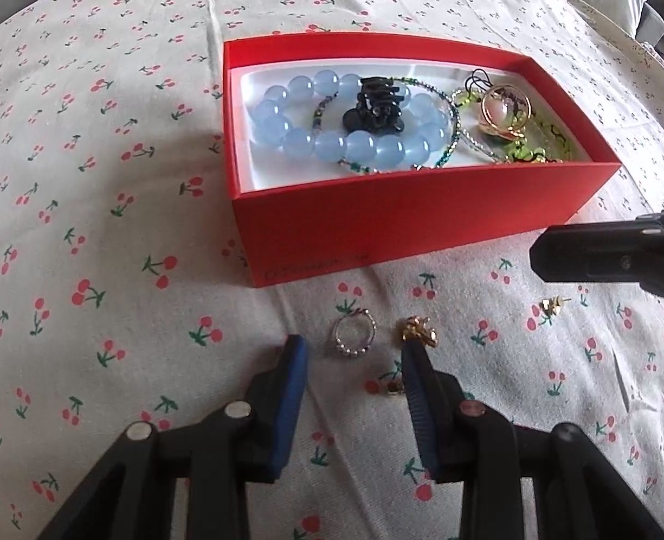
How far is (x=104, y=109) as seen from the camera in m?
0.15

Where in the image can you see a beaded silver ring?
[354,336]

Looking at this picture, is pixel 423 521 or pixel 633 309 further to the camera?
pixel 633 309

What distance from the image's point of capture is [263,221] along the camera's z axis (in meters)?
0.09

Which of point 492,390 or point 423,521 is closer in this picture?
point 423,521

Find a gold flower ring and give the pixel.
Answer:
(419, 332)

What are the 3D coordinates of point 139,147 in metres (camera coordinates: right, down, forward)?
(-0.099, -0.061, 0.142)

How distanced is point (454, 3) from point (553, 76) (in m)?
0.15

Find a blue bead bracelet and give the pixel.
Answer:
(313, 131)

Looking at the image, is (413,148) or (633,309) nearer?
(413,148)

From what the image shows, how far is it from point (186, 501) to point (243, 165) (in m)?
0.12

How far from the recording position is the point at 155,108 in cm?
15.4

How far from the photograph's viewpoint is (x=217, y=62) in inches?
6.86

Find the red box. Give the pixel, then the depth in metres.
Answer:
(410,218), 0.110 metres

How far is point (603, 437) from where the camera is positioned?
0.340 ft

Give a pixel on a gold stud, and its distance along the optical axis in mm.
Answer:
[551,305], 137 mm

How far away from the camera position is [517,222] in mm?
137

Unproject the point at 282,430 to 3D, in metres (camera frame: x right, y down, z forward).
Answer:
(-0.013, 0.040, 0.077)

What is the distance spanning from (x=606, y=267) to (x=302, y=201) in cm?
9.7

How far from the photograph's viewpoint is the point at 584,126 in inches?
5.02

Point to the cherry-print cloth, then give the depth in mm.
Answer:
[96,226], 122 mm

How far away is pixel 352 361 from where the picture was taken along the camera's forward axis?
11.9 centimetres

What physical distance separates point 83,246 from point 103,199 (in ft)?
0.08
